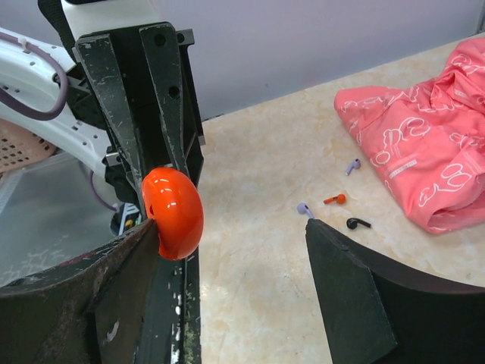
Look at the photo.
Centering the tool tip on the pink bag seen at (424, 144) calls for a sideways translation of 25 centimeters right.
Distance from the claw tips to the earbuds is estimated at 34 centimeters.
From the lens, the pink bag is about 39 centimeters away.
